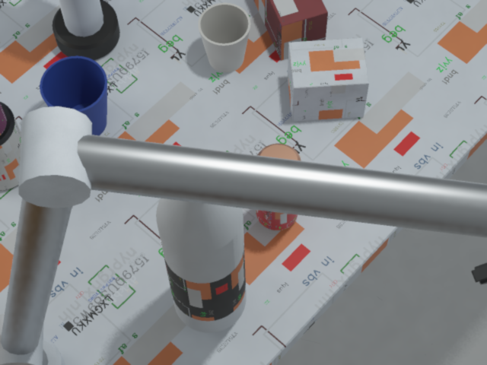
Q1. How far does the camera sit from the cup near (224, 30), in meters? Return JSON.
A1. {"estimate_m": 1.40}

Q2. How far does the camera sit from the bottle near (204, 261), in meters? Return JSON.
A2. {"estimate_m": 1.05}

Q3. How far does the camera sit from the spot at pixel (345, 109), in meters? Return JSON.
A3. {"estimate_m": 1.35}

Q4. How far does the camera sit from the box near (327, 79), in meters? Return JSON.
A4. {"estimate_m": 1.30}

Q5. How far does the camera sit from the spot at pixel (17, 20), in meters? Return JSON.
A5. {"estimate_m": 1.45}

Q6. How far does the camera sit from the spot at pixel (13, 158), in meters? Return JSON.
A6. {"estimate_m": 1.28}

Q7. Out of the spot at pixel (416, 233) and the spot at pixel (399, 11), which is closer in? Return JSON.
A7. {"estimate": "spot at pixel (399, 11)"}

